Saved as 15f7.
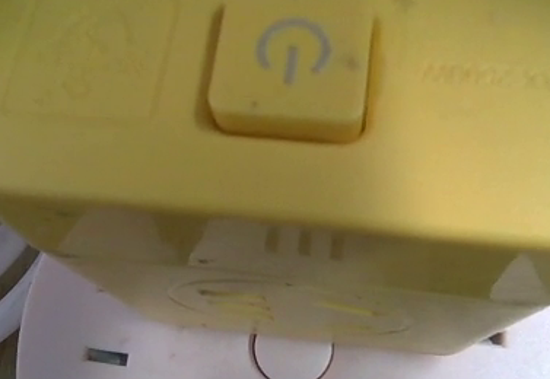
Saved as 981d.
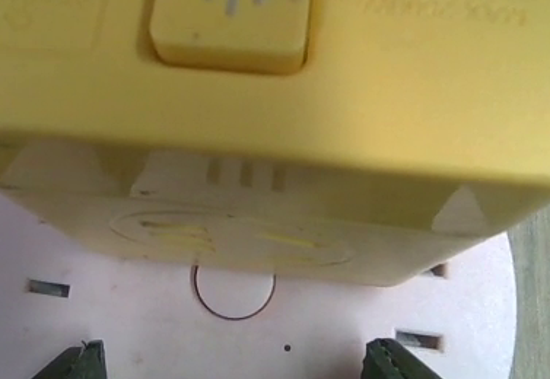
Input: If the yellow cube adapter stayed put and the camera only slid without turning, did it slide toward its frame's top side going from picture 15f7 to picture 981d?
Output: no
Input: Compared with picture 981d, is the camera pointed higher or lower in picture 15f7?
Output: higher
